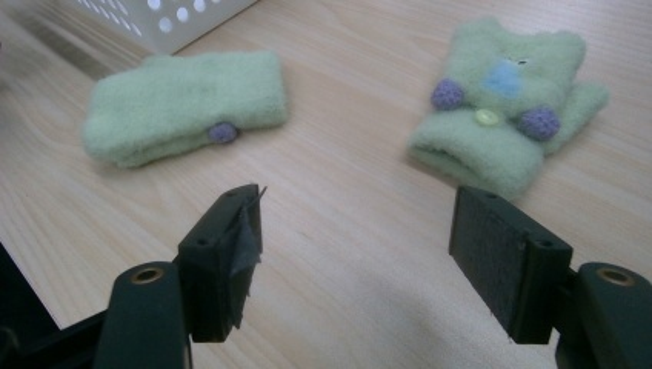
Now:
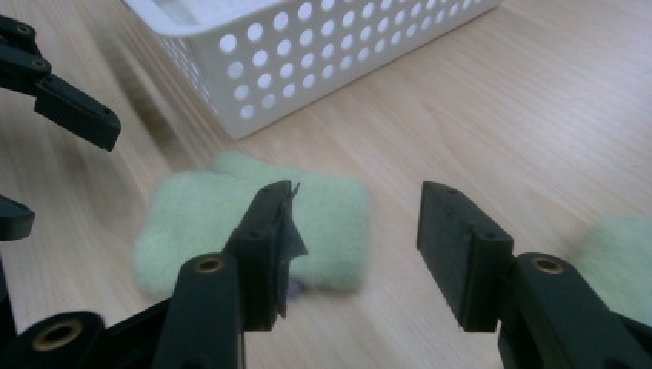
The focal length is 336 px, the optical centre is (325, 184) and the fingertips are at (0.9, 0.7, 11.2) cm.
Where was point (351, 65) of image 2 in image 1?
out of view
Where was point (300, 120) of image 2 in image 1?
[218, 35]
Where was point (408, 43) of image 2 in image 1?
out of view
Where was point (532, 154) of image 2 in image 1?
[413, 15]
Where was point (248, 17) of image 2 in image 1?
out of view
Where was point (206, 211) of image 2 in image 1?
[141, 89]
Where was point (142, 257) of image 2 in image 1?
[90, 130]
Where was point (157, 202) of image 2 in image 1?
[94, 93]
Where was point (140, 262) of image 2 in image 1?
[89, 133]
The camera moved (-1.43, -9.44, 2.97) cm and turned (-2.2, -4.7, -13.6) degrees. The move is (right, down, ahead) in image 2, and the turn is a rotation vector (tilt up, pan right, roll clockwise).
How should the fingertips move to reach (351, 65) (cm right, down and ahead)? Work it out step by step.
Match in image 1: out of view, so can't triangulate
Estimated depth: about 22.3 cm
Right of the camera = (x - centre x) * depth / focal length = (351 - 325) * 22.3 / 336 = 1.7 cm
Down from the camera = (y - centre y) * depth / focal length = (65 - 184) * 22.3 / 336 = -7.9 cm
Offset = (right, down, depth) - fingertips = (1.7, -7.9, 22.3) - (0.9, 0.7, 11.2) = (0.8, -8.6, 11.1) cm
Is that point where the fingertips would close? no
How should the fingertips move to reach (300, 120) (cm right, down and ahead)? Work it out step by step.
Match in image 1: (218, 35)
Lens distortion: small
Corrected for the turn = (218, 35) rotated by (2.2, 4.7, 13.6) degrees = (285, 4)
Disparity in y = 4 - 120 = -116 px
Pixels from centre = 4 - 184 = -180 px
Depth = (focal length * move down - pixels from centre * move ahead) / disparity = (336 * (-9.44) - (-180) * 2.97) / (-116) = (-3171.84 - (-534.6)) / (-116) = -2637.24 / (-116) = 22.7 cm
Right of the camera = (x - centre x) * depth / focal length = (300 - 325) * 22.7 / 336 = -1.7 cm
Down from the camera = (y - centre y) * depth / focal length = (120 - 184) * 22.7 / 336 = -4.3 cm
Offset = (right, down, depth) - fingertips = (-1.7, -4.3, 22.7) - (0.9, 0.7, 11.2) = (-2.6, -5.0, 11.5) cm
Is that point where the fingertips would close? no
